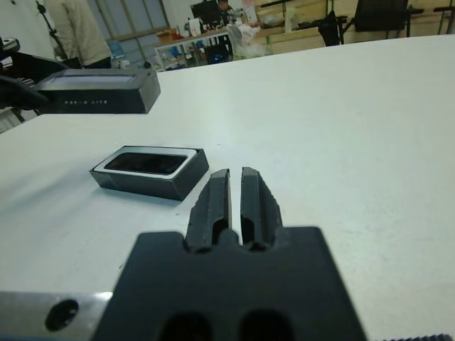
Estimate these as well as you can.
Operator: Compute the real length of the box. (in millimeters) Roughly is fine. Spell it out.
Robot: One hundred seven millimetres
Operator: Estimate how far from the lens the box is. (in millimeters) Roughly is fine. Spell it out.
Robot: One hundred seventy-five millimetres
